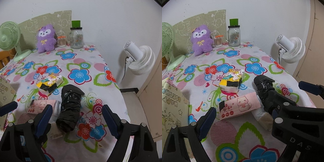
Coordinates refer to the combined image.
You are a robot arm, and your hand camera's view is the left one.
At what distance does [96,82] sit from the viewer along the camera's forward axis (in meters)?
0.245

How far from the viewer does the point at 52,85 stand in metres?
0.207

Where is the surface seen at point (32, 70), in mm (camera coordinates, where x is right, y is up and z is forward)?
(-223, 50, 298)

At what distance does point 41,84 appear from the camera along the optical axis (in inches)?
8.00

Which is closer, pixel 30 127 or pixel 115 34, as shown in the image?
pixel 30 127

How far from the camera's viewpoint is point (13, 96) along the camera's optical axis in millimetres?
183

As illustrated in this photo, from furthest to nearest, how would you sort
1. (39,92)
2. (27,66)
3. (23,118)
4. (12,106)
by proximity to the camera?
(27,66), (39,92), (23,118), (12,106)

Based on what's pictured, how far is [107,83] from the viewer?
244 mm

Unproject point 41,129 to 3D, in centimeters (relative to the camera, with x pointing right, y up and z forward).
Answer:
(-4.4, -5.5, 6.6)

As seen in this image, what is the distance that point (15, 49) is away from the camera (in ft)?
1.618

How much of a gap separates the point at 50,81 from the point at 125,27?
0.708 m

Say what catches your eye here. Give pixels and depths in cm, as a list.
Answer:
- floral tablecloth [83, 58]: 36.4 cm

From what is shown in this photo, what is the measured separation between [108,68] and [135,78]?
2.927 feet

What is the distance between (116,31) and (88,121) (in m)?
0.671

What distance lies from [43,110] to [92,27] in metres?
0.613

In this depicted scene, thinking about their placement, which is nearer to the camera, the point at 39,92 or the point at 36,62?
the point at 39,92

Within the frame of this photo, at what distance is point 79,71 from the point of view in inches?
11.28

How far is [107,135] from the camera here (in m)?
0.130
